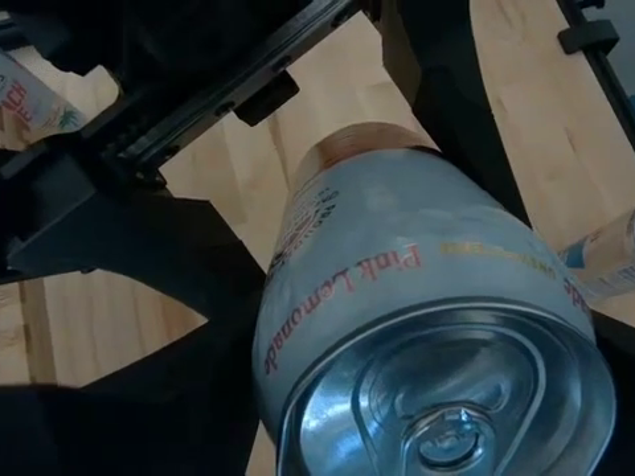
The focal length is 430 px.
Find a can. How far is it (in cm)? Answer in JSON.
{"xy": [431, 372], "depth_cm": 6.8}
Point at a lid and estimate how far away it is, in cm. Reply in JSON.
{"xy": [466, 390], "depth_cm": 7.0}
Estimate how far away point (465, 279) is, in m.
0.063
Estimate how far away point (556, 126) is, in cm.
43.2
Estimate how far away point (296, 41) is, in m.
0.113
